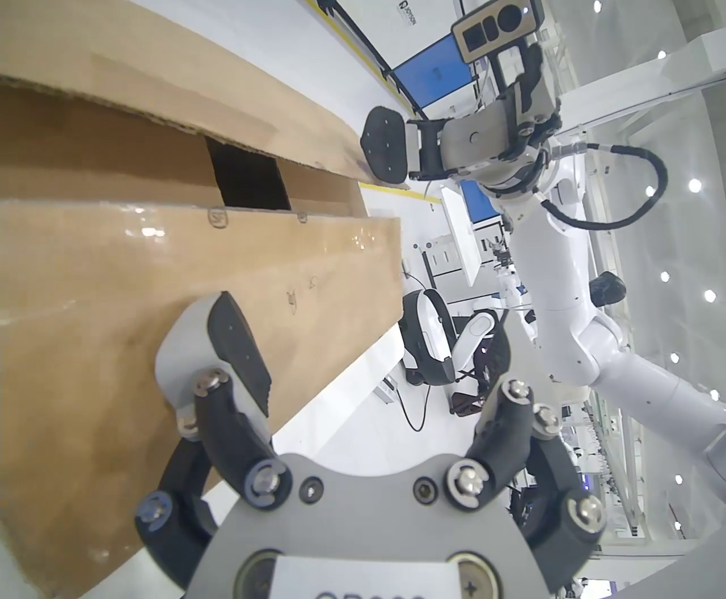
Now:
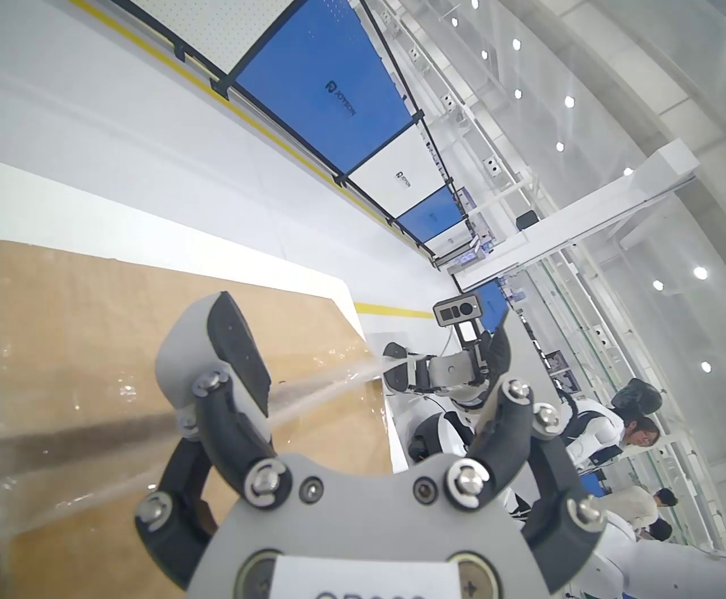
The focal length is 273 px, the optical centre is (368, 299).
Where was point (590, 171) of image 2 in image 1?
[621, 46]
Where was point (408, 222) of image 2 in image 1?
[407, 76]
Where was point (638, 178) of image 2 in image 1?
[670, 66]
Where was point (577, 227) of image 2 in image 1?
[592, 111]
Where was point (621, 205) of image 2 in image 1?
[643, 94]
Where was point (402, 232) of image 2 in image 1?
[399, 90]
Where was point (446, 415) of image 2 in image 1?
[426, 292]
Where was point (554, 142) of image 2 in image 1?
[592, 1]
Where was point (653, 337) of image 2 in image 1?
[628, 240]
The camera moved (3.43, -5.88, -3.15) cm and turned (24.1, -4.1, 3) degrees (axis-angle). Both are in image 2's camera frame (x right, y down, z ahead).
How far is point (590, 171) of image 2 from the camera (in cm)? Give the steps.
Match in image 1: (621, 46)
Lens distortion: too large to triangulate
Depth ~ 453.0 cm
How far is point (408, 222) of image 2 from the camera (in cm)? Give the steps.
Match in image 1: (407, 76)
Lens distortion: too large to triangulate
Depth ~ 390.7 cm
